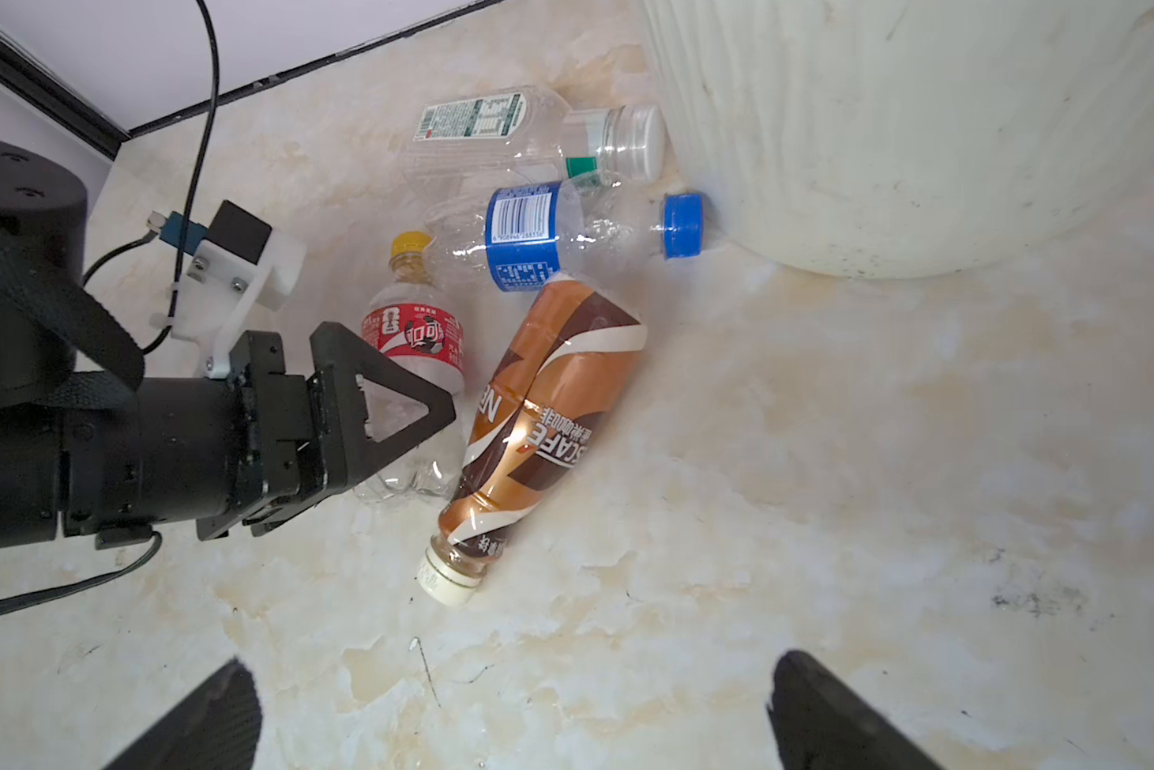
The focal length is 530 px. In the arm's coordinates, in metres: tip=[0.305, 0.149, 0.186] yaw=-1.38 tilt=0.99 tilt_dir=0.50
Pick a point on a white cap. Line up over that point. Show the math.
White cap: pixel (448, 584)
Spot straight below the gripper: (674, 666)
Error right in the image ≈ -0.100 m
Error up in the image ≈ 0.036 m
Image right, in the arm's axes = (cos(yaw), sin(yaw)) = (cos(-1.38), sin(-1.38)) = (0.190, -0.982)
Image up, in the arm's axes = (-sin(yaw), cos(yaw)) = (0.982, 0.190)
Move = error right · image right + error up · image up = -0.100 · (0.190, -0.982) + 0.036 · (0.982, 0.190) = (0.016, 0.105) m
Goal = tip + move = (0.305, 0.149) + (0.016, 0.105) = (0.321, 0.254) m
Length of the move = √(0.016² + 0.105²) = 0.106 m
Lined up to begin with (within 0.02 m)? 0.106 ≥ 0.02, so no
